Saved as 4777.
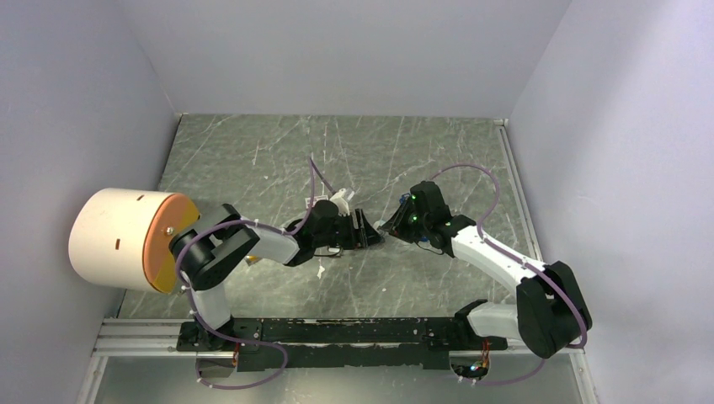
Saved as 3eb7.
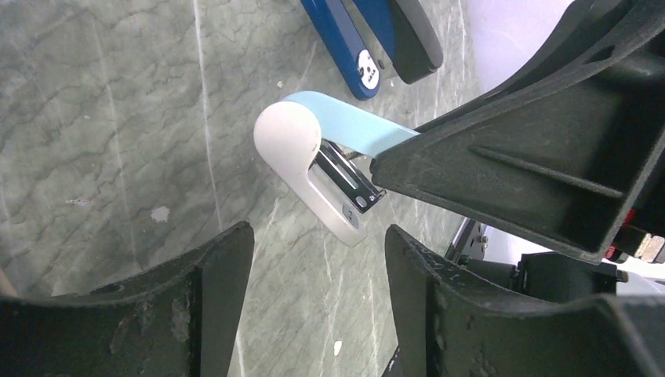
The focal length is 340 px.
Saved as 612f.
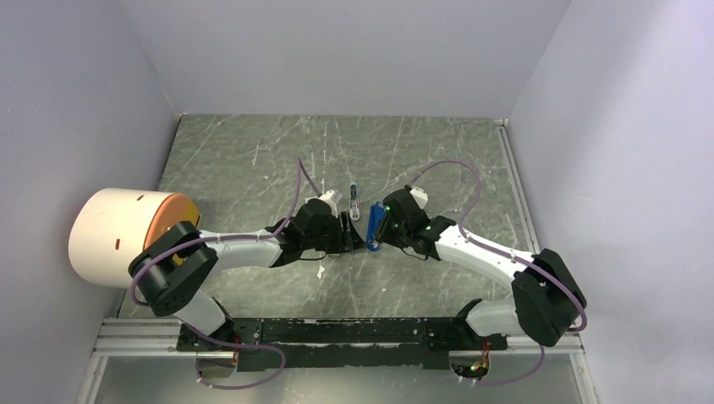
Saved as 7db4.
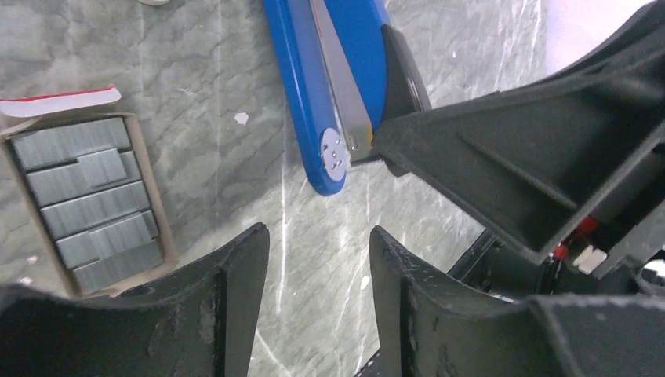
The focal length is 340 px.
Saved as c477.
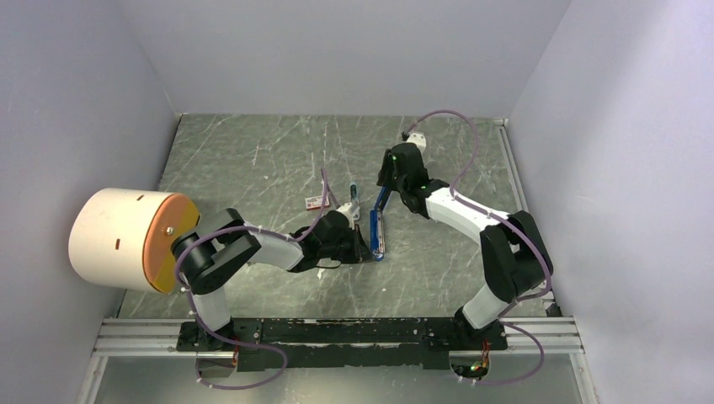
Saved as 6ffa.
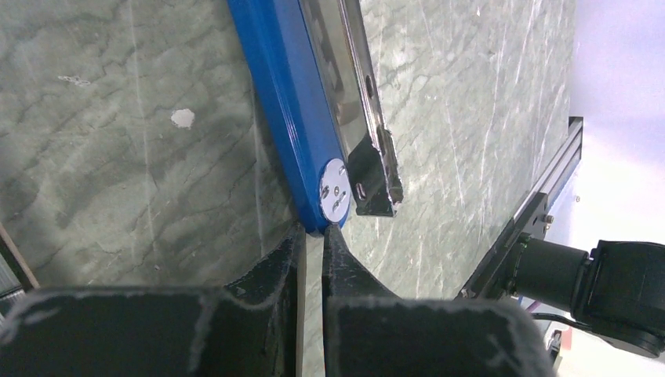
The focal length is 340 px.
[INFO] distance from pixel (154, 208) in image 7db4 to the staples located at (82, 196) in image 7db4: 2.7 cm
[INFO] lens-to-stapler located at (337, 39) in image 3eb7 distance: 22.3 cm
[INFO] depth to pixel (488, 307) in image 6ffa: 3.3 cm
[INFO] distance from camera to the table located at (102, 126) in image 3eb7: 12.7 cm
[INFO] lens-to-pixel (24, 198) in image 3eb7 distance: 11.0 cm
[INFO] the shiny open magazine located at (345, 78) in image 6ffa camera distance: 12.6 cm
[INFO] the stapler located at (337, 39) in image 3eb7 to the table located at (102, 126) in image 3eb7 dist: 15.2 cm
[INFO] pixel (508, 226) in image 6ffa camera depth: 35.7 cm
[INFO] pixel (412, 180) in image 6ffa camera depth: 21.4 cm
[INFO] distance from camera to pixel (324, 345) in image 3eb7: 22.9 cm
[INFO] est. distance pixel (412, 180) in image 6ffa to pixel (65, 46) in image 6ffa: 17.8 cm
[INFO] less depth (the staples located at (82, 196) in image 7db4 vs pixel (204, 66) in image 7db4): The staples located at (82, 196) in image 7db4
